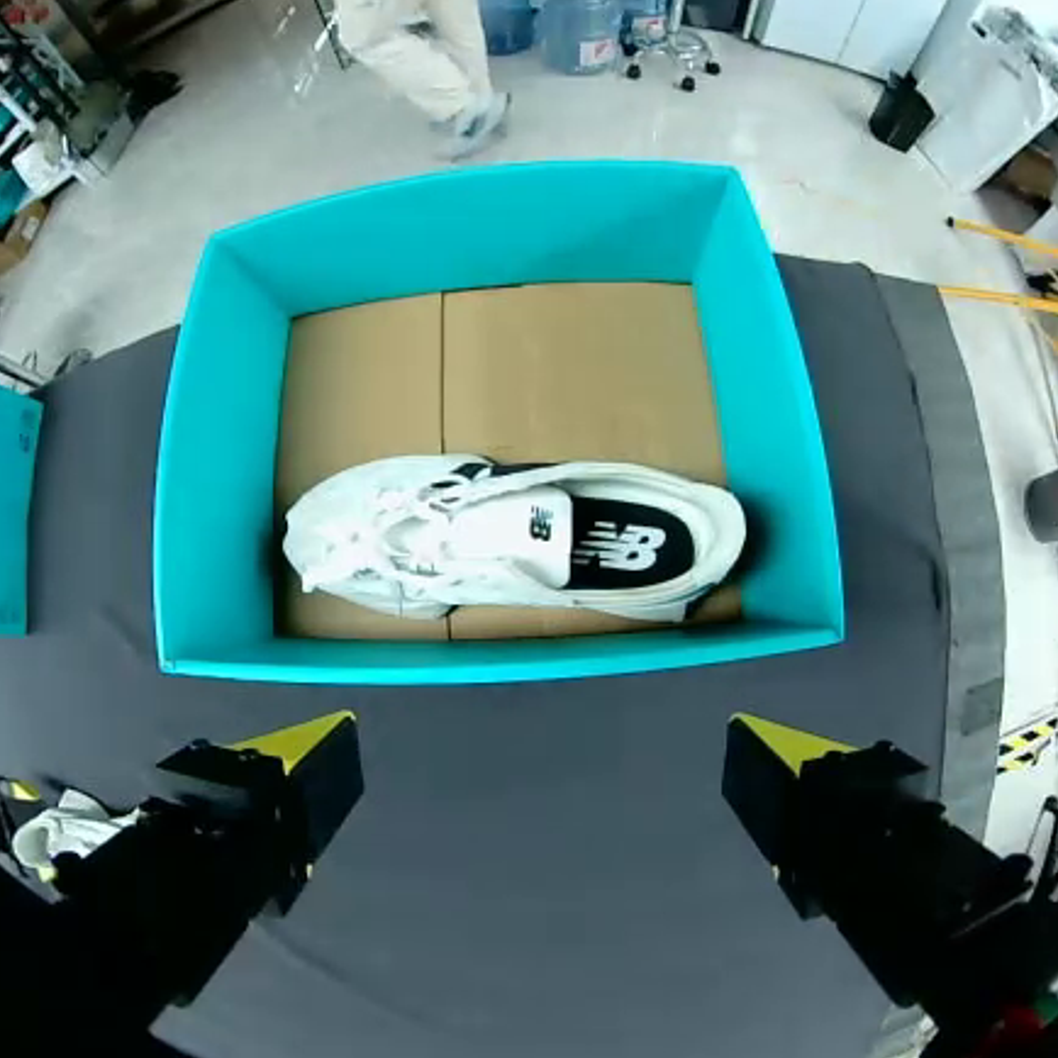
The sneaker located at x=401, y=535 width?
=> approx. 7.3 centimetres
distance from the shoebox located at x=510, y=313 to the box located at x=600, y=223?
=> approx. 10.7 centimetres
Compute the depth of the black insole in camera coordinates.
=> approx. 31.3 centimetres
